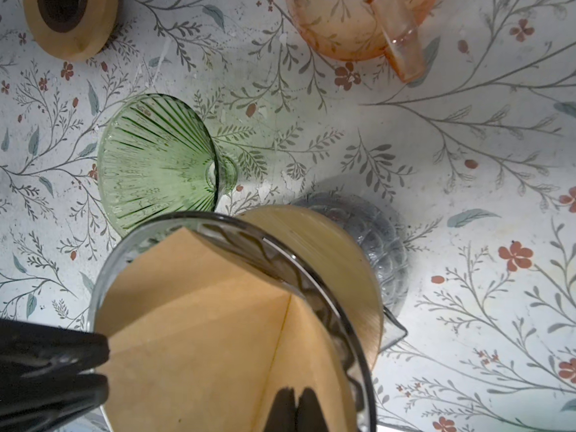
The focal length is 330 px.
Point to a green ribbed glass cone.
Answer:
(156, 162)

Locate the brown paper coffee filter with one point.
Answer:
(198,339)

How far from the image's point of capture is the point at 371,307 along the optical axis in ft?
0.485

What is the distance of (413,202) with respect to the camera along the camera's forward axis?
236mm

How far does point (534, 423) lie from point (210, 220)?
265mm

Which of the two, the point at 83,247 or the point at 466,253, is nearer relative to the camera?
the point at 466,253

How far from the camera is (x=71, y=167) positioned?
349 millimetres

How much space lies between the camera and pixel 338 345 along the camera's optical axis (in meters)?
0.093

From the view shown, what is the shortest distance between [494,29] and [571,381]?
8.64 inches

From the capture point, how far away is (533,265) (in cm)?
21.4

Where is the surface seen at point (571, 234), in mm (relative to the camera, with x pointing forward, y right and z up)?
(205, 178, -11)

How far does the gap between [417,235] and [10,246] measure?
17.57 inches

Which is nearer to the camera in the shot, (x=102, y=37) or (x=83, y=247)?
(x=102, y=37)

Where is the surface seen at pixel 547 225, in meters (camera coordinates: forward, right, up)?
(0.209, 0.166, -0.006)

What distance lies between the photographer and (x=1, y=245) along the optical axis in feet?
1.323

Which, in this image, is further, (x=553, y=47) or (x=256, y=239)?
(x=553, y=47)

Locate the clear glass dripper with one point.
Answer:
[332,319]

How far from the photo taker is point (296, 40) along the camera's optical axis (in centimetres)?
25.3

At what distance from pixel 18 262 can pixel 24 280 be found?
2.1 cm

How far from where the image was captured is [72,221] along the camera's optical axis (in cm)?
35.8
